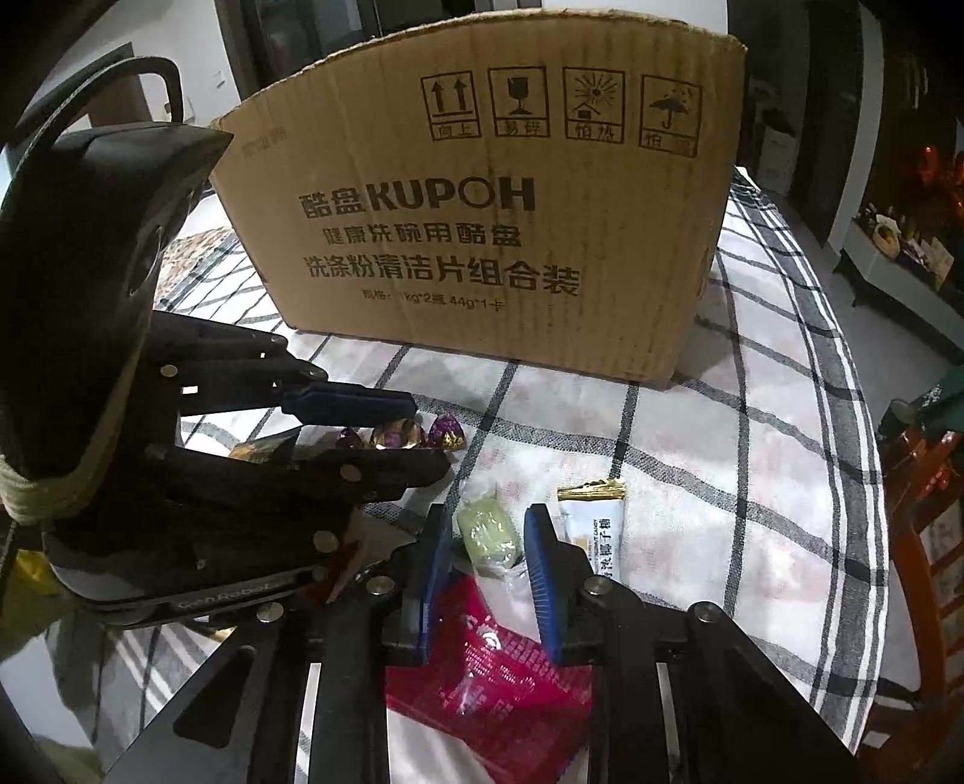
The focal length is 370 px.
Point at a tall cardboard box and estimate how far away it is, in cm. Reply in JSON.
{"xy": [513, 183], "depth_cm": 10.2}
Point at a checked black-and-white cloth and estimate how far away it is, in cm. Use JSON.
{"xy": [748, 467], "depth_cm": 13.5}
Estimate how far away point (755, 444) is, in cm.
14.0
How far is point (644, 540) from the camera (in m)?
0.126
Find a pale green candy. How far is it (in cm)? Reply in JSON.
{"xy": [490, 537], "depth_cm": 12.6}
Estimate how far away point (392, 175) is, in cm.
11.0
